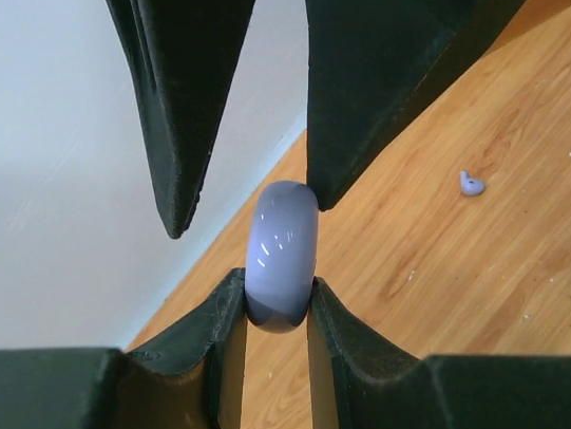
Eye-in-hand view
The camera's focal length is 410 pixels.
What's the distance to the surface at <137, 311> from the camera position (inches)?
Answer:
Depth: 26.5 in.
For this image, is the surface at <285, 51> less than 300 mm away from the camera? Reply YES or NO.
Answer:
NO
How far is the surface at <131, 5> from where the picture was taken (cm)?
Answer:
9.7 cm from the camera.
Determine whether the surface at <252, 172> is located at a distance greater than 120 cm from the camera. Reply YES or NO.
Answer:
NO
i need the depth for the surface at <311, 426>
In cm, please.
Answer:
I'd estimate 32.8 cm.
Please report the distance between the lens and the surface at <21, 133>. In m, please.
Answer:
Approximately 0.534 m.
